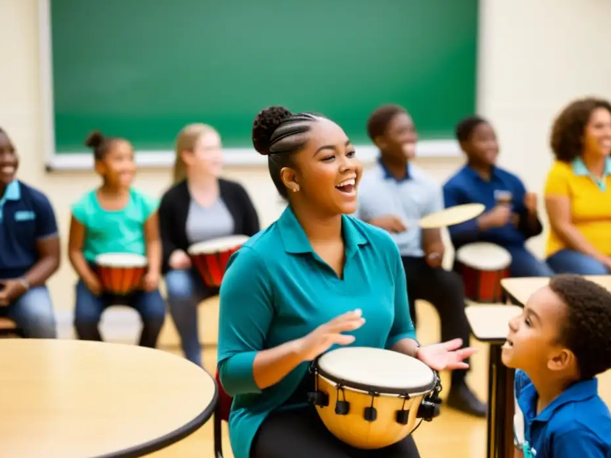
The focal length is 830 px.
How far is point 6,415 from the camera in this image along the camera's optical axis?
159 centimetres

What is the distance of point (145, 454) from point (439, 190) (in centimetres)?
249

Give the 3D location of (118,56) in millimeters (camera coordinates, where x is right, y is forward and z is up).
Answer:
(-1127, 5003, 1041)

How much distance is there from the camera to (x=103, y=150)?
12.6 ft

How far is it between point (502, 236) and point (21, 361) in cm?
257

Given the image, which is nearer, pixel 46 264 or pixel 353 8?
pixel 46 264

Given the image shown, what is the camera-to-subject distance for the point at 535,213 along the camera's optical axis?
3.92 metres

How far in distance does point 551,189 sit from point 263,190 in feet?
6.68

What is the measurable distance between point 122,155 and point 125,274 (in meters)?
0.57

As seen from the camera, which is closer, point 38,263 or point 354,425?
point 354,425

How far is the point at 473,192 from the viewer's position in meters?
3.92

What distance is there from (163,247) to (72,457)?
2.57 metres

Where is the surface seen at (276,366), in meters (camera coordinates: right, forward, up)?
(-0.06, 1.67, -0.28)

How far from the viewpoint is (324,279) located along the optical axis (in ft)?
5.99

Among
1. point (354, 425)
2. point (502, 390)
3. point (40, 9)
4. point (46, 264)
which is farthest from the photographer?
point (40, 9)

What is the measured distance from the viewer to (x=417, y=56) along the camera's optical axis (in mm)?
5233

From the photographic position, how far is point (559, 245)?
3.79m

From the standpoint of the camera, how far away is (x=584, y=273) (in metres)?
3.57

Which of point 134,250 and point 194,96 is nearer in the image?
point 134,250

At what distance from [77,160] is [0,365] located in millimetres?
3302

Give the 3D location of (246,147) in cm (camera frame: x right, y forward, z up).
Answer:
(-37, 522, 51)

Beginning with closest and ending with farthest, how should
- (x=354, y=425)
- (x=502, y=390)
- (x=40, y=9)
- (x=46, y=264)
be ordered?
(x=354, y=425)
(x=502, y=390)
(x=46, y=264)
(x=40, y=9)

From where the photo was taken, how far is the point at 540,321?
184 cm
